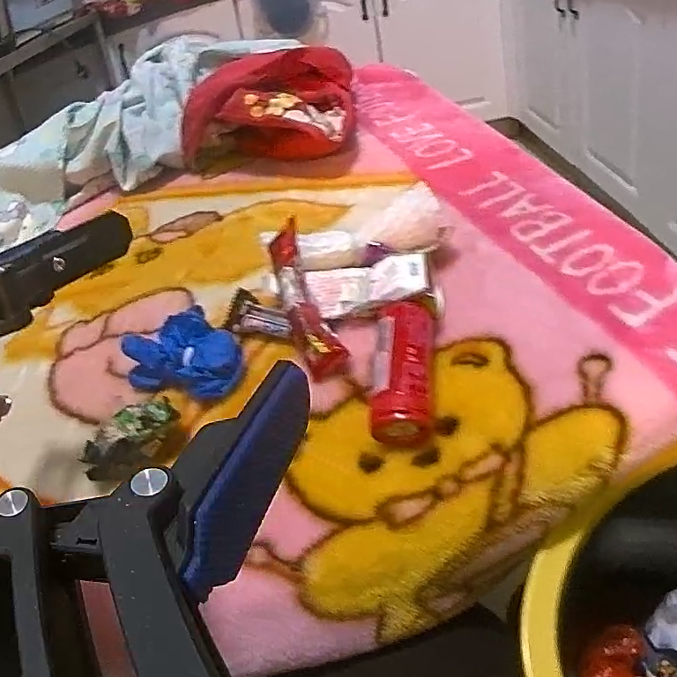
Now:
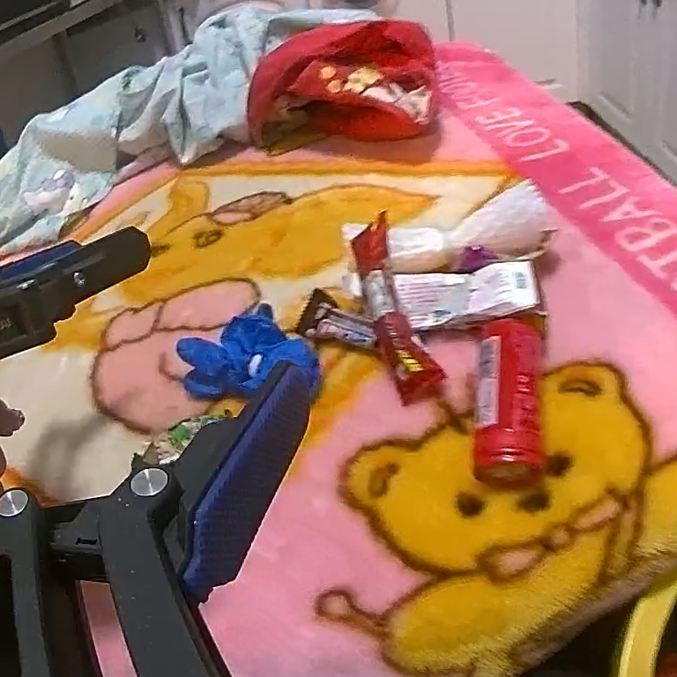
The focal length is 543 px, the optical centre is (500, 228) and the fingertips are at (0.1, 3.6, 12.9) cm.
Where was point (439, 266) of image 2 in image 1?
[345, 263]
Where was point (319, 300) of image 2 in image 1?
[242, 298]
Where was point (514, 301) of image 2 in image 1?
[406, 287]
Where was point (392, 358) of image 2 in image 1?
[303, 343]
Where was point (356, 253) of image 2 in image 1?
[272, 255]
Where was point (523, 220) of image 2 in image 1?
[418, 218]
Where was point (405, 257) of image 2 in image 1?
[316, 257]
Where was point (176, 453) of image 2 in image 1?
[120, 434]
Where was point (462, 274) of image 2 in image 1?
[363, 268]
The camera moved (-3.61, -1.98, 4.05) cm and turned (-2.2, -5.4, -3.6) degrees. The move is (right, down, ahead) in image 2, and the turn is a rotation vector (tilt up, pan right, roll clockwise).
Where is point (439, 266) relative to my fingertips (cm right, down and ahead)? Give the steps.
In image 1: (345, 263)
Lens distortion: too large to triangulate
Depth ≈ 36.2 cm
Right of the camera = (x − centre x) × depth / focal length = (439 − 500) × 36.2 / 543 = -4.1 cm
Down from the camera = (y − centre y) × depth / focal length = (266 − 228) × 36.2 / 543 = 2.5 cm
From the fingertips = (right, down, depth) − fingertips = (-4.1, 2.5, 36.2) − (0.1, 3.6, 12.9) = (-4.2, -1.1, 23.3) cm
Would the fingertips close on that exact spot? no
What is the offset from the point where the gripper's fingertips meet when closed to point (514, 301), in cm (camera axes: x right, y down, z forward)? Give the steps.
In image 1: (406, 287)
Lens distortion: small
Without the rotation = (406, 287) rotated by (2.2, 5.4, 3.6) degrees = (455, 261)
Disparity in x = 455 − 514 = -59 px
Pixels from centre = 455 − 500 = -45 px
Depth = (focal length × move right − pixels from centre × move ahead) / disparity = (543 × (-3.61) − (-45) × 4.05) / (-59) = (-1960.23 − (-182.25)) / (-59) = -1777.98 / (-59) = 30.1 cm
Right of the camera = (x − centre x) × depth / focal length = (514 − 500) × 30.1 / 543 = 0.8 cm
Down from the camera = (y − centre y) × depth / focal length = (301 − 228) × 30.1 / 543 = 4.0 cm
From the fingertips = (right, down, depth) − fingertips = (0.8, 4.0, 30.1) − (0.1, 3.6, 12.9) = (0.7, 0.4, 17.2) cm
Would the fingertips close on that exact spot? no
